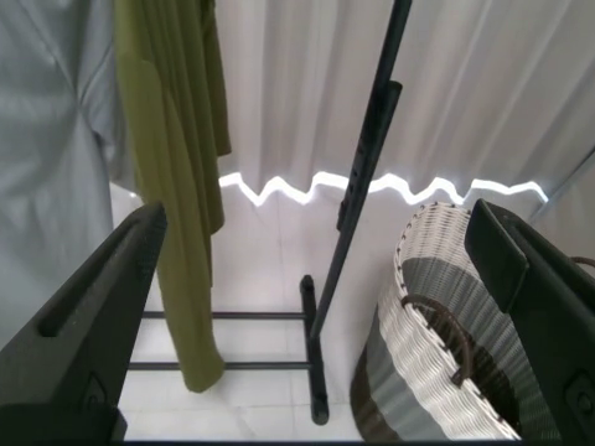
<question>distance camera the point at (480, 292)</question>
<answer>87.2 centimeters.</answer>
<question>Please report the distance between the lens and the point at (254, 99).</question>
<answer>119.4 centimeters.</answer>
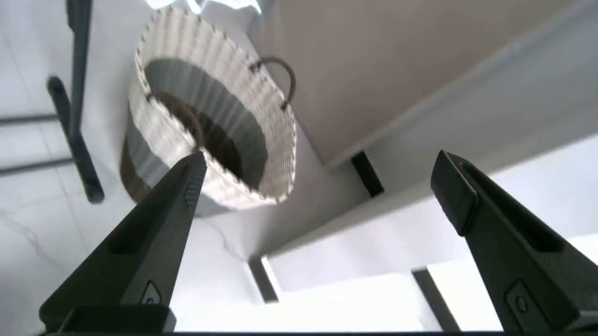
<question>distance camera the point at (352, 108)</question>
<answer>131.6 centimeters.</answer>
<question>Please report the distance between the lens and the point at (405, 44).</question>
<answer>108.6 centimeters.</answer>
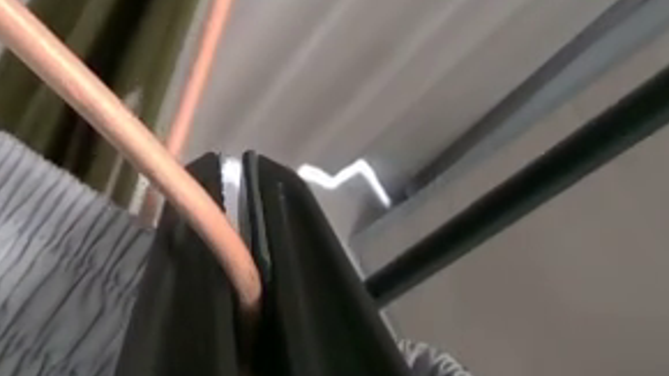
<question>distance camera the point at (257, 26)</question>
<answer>110.9 centimeters.</answer>
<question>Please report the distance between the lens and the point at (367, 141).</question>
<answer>158.5 centimeters.</answer>
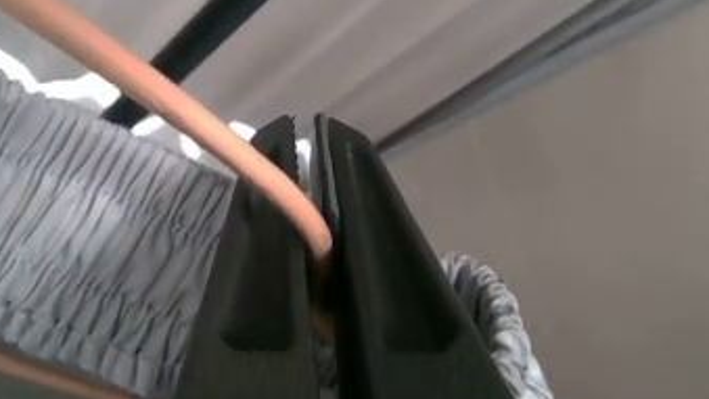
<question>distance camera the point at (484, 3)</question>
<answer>129.3 centimeters.</answer>
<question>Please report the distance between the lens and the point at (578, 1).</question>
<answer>133.0 centimeters.</answer>
